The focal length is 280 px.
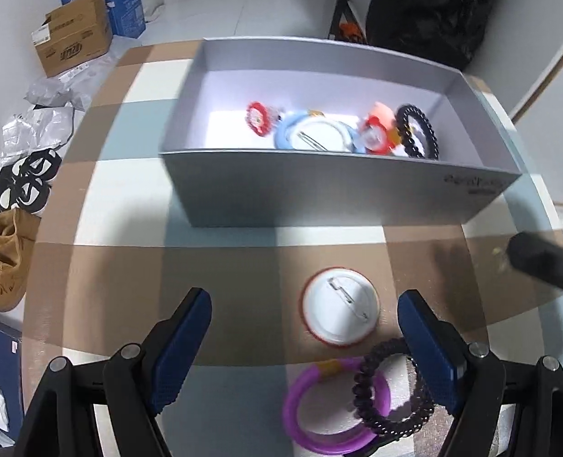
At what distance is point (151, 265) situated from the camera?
0.14 metres

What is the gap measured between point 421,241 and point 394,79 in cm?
11.4

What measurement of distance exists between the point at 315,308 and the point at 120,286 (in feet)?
0.35

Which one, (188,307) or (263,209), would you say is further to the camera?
(263,209)

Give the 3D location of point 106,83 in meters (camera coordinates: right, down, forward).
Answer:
(-0.169, -0.135, 0.203)

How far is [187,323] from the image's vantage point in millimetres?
88

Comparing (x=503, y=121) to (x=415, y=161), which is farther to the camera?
(x=503, y=121)

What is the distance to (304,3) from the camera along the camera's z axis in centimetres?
118.8

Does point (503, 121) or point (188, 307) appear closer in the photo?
point (188, 307)

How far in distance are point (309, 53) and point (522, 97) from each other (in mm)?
389

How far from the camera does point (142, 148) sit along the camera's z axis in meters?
0.17

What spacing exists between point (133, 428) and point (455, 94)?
9.59 inches

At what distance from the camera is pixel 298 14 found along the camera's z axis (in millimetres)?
1107

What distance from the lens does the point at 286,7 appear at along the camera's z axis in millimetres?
1146

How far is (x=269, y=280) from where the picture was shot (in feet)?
0.47

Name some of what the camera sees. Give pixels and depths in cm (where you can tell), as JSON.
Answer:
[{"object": "worktop", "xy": [222, 275], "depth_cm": 14.2}, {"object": "ring", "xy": [317, 134]}, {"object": "round badge", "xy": [341, 310], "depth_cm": 13.6}, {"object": "bead bracelet", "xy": [418, 132]}, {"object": "bangle", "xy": [331, 408]}, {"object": "box", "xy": [331, 188], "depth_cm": 12.4}]

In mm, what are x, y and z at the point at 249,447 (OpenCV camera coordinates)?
(-18, 105, 104)

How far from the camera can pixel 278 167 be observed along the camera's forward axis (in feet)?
0.35
